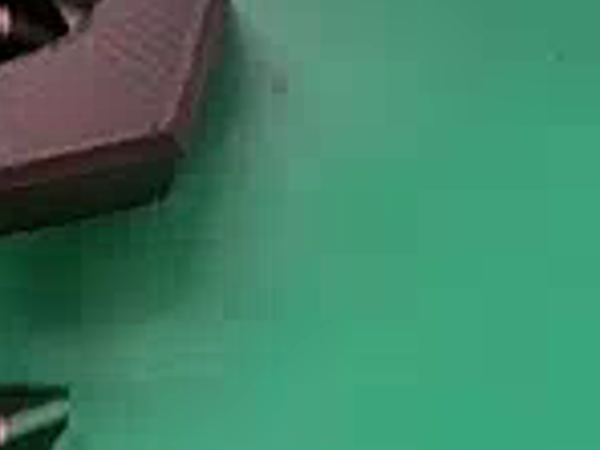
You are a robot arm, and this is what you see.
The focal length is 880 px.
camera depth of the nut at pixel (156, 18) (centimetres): 14.5
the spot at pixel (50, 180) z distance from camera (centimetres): 14.2
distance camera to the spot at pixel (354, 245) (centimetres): 19.7
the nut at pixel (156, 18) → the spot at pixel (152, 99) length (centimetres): 1.3
